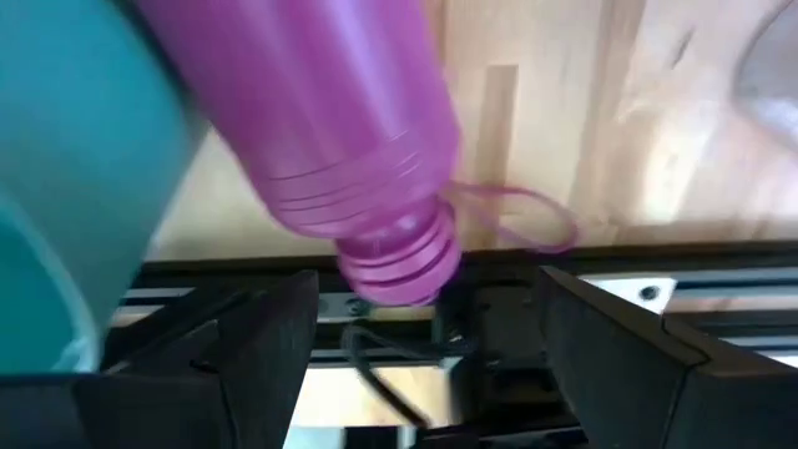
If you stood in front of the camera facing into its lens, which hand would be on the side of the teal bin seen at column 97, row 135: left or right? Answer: Right.
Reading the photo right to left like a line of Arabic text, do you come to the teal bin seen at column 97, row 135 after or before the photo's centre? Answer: After.
